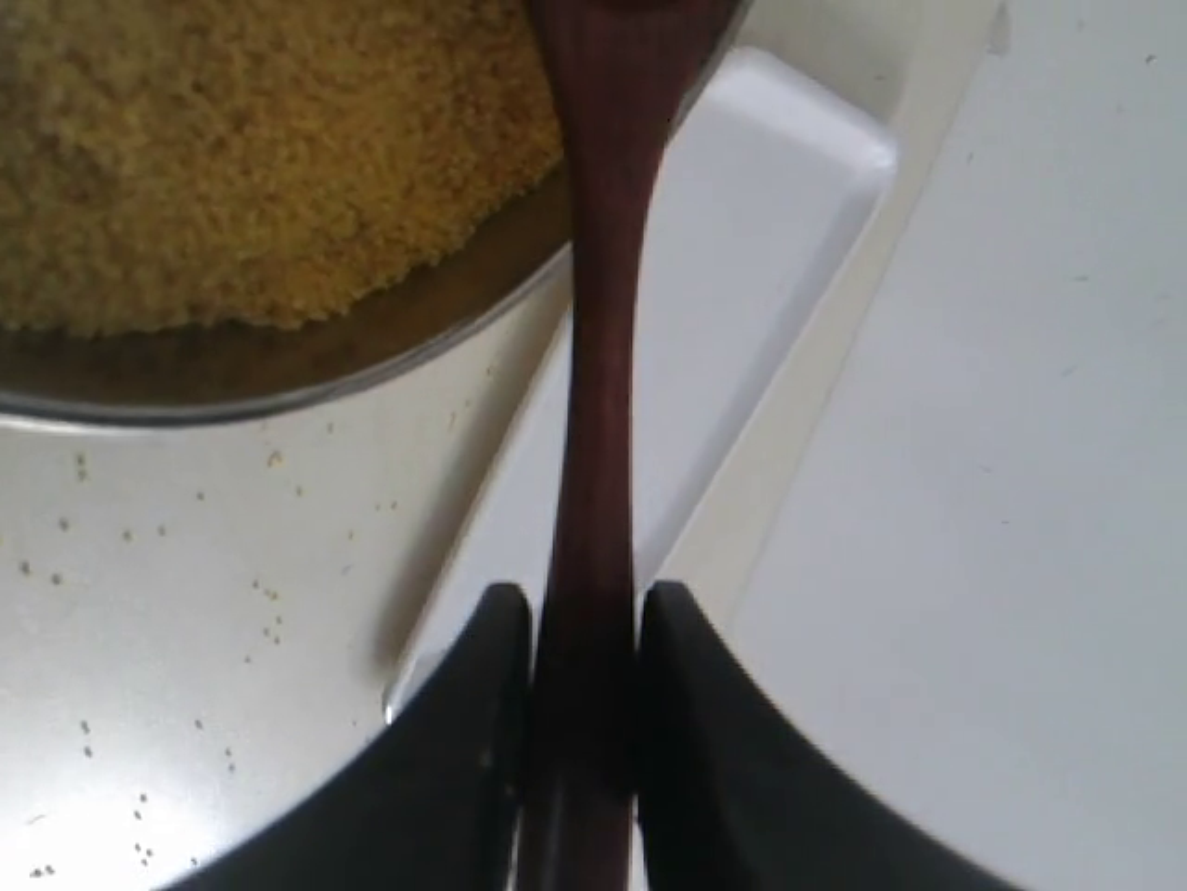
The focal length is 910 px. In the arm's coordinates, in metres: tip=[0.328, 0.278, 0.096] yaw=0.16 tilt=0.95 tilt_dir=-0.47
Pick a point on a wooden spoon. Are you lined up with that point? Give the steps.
Wooden spoon: pixel (624, 60)
Going straight down, the gripper lands at: (144, 280)
Gap right in the image ≈ 0.037 m
Gap up in the image ≈ 0.058 m
Image right, in the arm's axes = (cos(yaw), sin(yaw)) = (cos(0.16), sin(0.16)) = (0.987, 0.159)
Image up, in the arm's axes = (-sin(yaw), cos(yaw)) = (-0.159, 0.987)
Move = gap right * image right + gap up * image up = 0.037 * (0.987, 0.159) + 0.058 * (-0.159, 0.987) = (0.027, 0.063) m
Target = tip + move = (0.328, 0.278) + (0.027, 0.063) = (0.355, 0.341) m
Length of the move = sqrt(0.027^2 + 0.063^2) = 0.069 m
Lined up (within 0.02 m)? 0.069 >= 0.02, so no
